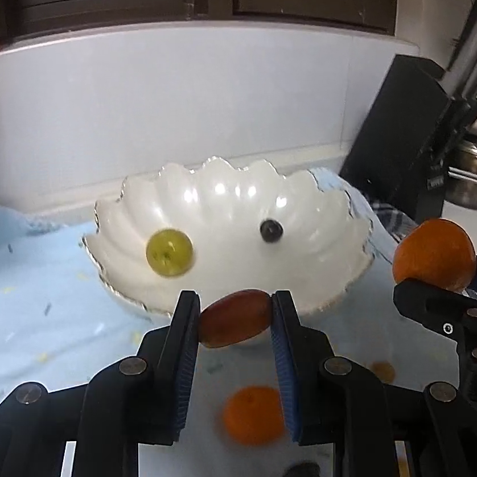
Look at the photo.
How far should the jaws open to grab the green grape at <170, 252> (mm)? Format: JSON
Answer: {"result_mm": 47}
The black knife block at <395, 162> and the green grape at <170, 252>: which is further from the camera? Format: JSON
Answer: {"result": "black knife block"}
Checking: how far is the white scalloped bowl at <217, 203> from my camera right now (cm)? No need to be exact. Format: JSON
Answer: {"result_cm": 45}
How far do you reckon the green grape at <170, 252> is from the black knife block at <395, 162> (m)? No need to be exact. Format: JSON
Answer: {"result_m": 0.33}
